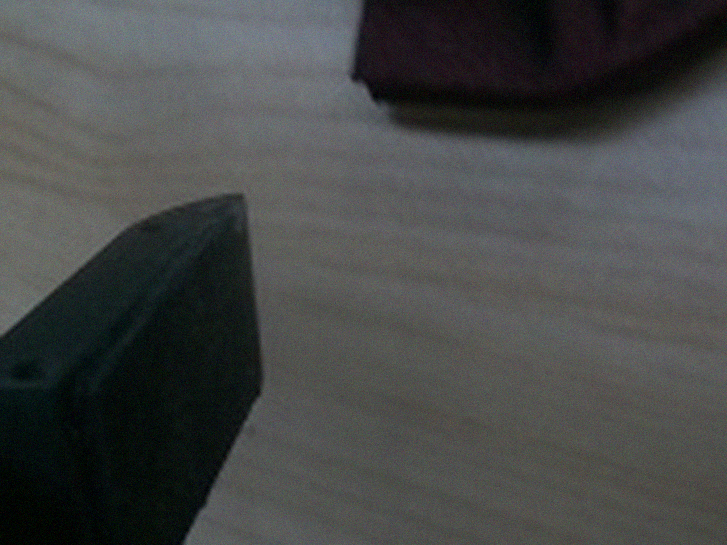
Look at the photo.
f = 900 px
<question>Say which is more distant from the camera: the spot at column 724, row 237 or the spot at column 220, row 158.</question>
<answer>Looking at the spot at column 724, row 237 and the spot at column 220, row 158, the one further back is the spot at column 220, row 158.</answer>
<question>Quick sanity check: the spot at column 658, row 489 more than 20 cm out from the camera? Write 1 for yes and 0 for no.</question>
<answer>0</answer>
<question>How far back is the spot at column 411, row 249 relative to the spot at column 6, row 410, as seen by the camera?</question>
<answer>The extra depth of the spot at column 411, row 249 over the spot at column 6, row 410 is 5 cm.</answer>
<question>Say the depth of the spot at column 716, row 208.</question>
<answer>Along the camera's viewing axis, the spot at column 716, row 208 is 11 cm out.</answer>
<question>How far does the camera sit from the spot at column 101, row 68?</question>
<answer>In this image, the depth of the spot at column 101, row 68 is roughly 13 cm.</answer>
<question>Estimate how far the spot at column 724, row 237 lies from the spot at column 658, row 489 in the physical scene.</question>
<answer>From the spot at column 658, row 489 to the spot at column 724, row 237 it is 3 cm.</answer>
